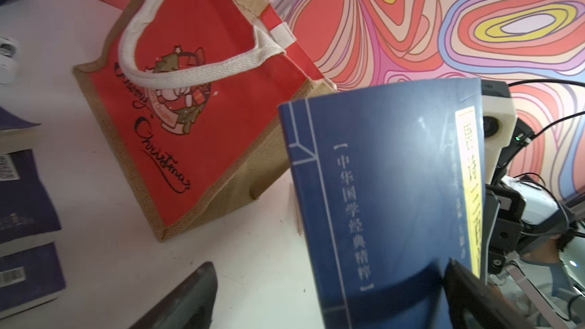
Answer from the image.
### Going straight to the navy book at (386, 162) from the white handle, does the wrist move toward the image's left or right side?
right

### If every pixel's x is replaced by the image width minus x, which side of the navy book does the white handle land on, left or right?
right

